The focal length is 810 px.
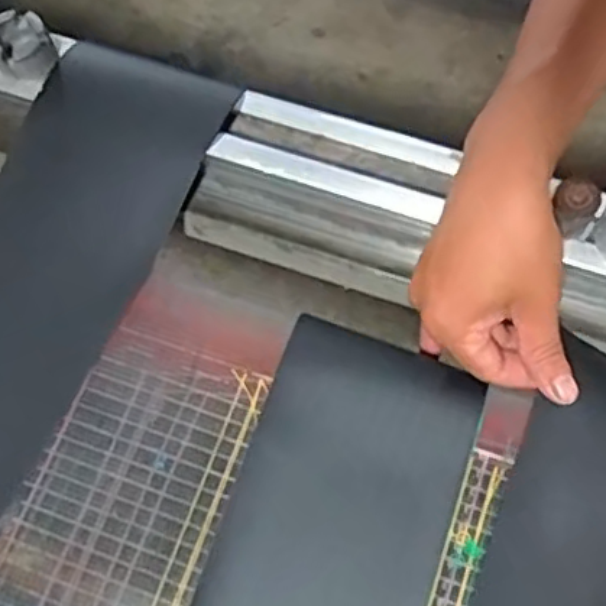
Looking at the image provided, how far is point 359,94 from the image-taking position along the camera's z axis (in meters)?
1.433

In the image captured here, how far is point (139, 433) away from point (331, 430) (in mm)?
108

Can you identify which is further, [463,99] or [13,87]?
[463,99]

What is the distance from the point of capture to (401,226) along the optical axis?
0.488m

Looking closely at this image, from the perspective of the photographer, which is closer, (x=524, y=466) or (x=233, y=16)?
(x=524, y=466)

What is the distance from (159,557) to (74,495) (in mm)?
59

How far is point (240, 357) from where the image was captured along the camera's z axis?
1.549 feet

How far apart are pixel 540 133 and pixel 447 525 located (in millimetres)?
210

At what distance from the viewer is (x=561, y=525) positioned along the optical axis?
0.428 meters

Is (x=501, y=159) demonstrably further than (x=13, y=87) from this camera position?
No

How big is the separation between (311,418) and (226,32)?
1.191m

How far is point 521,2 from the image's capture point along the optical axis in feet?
4.792

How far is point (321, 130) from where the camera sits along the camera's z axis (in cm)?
49.9

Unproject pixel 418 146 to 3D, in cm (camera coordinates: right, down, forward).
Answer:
(6.9, -9.3, 47.9)

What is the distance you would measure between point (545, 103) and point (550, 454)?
18.7 centimetres

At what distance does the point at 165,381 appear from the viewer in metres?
0.469

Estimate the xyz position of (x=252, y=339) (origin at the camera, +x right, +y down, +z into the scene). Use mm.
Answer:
(-30, 21, 476)

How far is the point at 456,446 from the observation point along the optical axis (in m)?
0.454

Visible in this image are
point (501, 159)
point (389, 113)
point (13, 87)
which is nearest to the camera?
point (501, 159)

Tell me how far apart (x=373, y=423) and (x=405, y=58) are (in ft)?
3.669

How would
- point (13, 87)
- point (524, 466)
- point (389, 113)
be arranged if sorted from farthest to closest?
point (389, 113), point (13, 87), point (524, 466)

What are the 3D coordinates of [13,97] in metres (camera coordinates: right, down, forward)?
(-0.185, -0.131, 0.515)

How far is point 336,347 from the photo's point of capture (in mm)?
479
